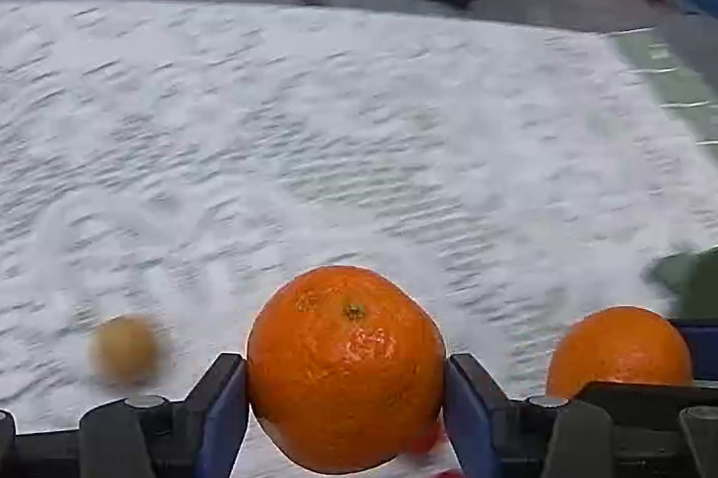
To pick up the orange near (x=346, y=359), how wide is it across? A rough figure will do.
40 millimetres
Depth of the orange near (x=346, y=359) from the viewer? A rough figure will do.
136 millimetres
